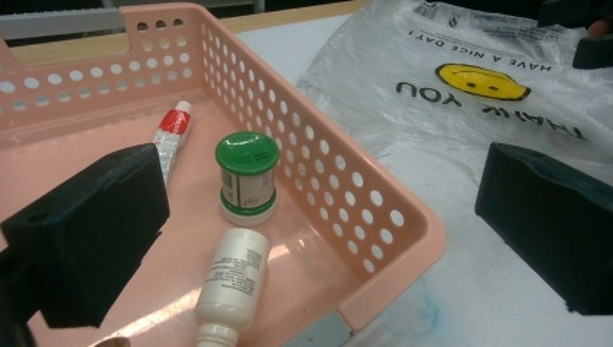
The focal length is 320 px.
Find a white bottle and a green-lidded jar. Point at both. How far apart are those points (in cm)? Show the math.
White bottle: pixel (226, 304), depth ~ 15.5 cm
Green-lidded jar: pixel (247, 149), depth ~ 19.9 cm
Offset in the image plane ~ 8.0 cm
Depth offset = 19.9 - 15.5 = 4.4 cm
Straight-line distance = sqrt(offset in the image plane**2 + depth offset**2) = sqrt(8.0**2 + 4.4**2) = 9.1 cm
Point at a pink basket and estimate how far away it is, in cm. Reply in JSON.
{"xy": [354, 233], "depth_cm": 19.0}
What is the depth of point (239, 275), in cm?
16.5
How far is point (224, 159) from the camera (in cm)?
18.9
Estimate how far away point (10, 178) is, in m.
0.225
